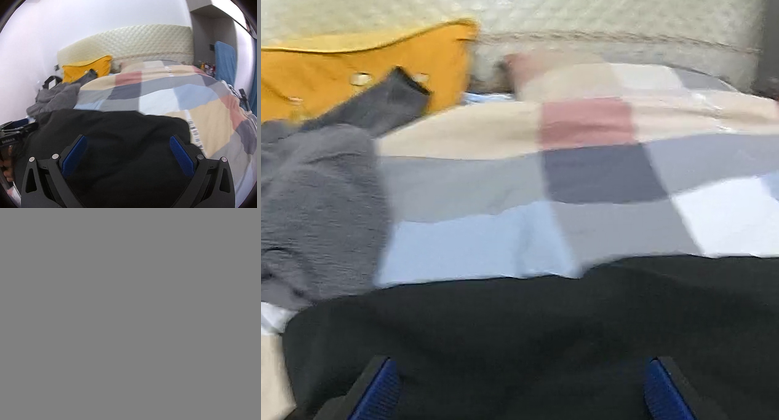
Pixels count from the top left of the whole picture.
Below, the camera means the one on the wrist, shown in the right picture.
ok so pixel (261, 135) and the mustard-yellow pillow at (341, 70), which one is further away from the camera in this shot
the mustard-yellow pillow at (341, 70)
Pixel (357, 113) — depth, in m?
about 0.717 m
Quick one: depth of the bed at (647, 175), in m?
about 0.555 m
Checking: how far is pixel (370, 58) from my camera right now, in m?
about 0.824 m
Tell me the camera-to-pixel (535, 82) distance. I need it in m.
about 0.845 m
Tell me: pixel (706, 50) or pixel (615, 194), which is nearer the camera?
pixel (615, 194)
